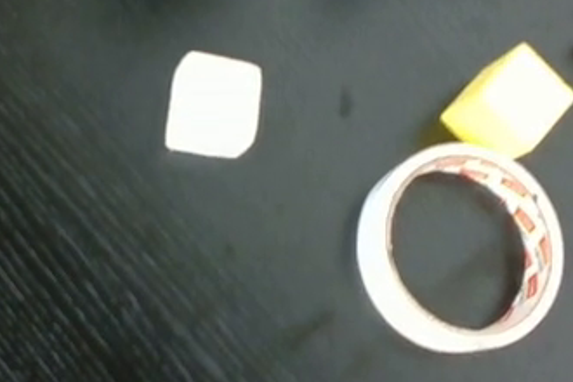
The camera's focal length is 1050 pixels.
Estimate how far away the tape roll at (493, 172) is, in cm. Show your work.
Actual size ≈ 9.3 cm
Edges: (460, 144), (460, 353)
Size in pixels = 353 − 144 = 209 px
Distance from the camera = focal length × actual size ÷ size in pixels = 1050 × 9.3 ÷ 209 = 46.7 cm
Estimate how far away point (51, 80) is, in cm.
44.3
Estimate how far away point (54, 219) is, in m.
0.433
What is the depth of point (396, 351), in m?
0.465
